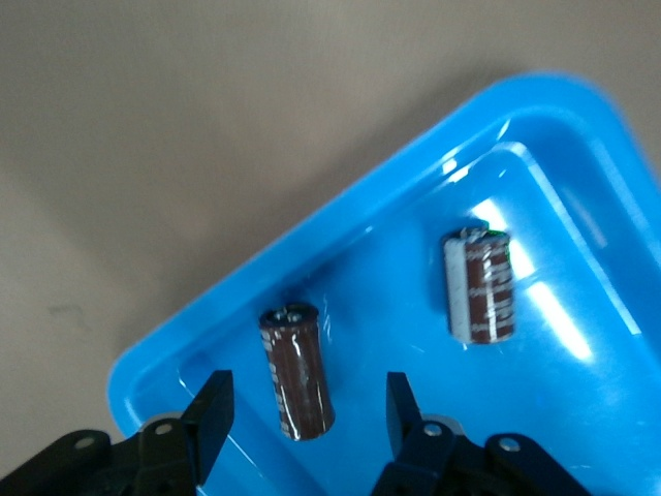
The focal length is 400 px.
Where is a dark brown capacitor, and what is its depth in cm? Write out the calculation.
Position in the image: (290, 328)
Endpoints: (286, 306), (308, 439)
Apparent size = sqrt((308 - 286)**2 + (439 - 306)**2) = 135 px
Real size ~ 6.3 cm
Depth = focal length * real size / apparent size = 400 * 6.3 / 135 = 18.7 cm
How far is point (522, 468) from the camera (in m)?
0.095
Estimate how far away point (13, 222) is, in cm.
21.1
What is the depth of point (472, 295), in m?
0.167
